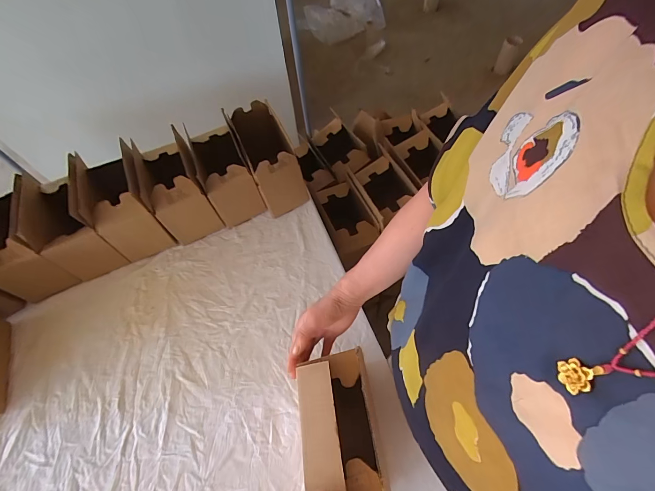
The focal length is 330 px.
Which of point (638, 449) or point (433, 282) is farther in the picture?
point (433, 282)

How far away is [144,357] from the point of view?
26.44 inches

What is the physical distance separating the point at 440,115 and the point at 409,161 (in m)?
0.331

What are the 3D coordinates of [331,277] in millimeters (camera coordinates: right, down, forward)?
(9, 71, 728)

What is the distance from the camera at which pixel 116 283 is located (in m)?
0.778

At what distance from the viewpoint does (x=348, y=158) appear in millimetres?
1029

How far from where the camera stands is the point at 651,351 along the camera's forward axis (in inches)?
5.73

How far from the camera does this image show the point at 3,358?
68.0 centimetres

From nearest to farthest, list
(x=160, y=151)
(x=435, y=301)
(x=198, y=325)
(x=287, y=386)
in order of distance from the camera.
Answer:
(x=435, y=301), (x=287, y=386), (x=198, y=325), (x=160, y=151)

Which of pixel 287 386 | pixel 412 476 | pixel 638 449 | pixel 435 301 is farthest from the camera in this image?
pixel 287 386

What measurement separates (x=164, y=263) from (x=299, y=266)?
1.066 feet

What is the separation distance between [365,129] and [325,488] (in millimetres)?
1254

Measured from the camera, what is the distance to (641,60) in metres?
0.155

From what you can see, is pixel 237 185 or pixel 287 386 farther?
pixel 237 185

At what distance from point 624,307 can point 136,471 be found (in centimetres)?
71.3

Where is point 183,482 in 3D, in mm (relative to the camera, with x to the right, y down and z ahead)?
(-236, 389, 556)

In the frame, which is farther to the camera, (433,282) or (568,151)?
(433,282)

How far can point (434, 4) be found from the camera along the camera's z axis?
7.299 feet

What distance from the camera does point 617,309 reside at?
0.502 ft

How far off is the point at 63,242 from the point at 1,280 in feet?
0.452

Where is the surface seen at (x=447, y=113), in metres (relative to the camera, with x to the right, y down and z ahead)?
(0.407, -0.450, 1.096)

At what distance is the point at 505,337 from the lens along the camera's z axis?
0.221m

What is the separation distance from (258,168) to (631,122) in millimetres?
611
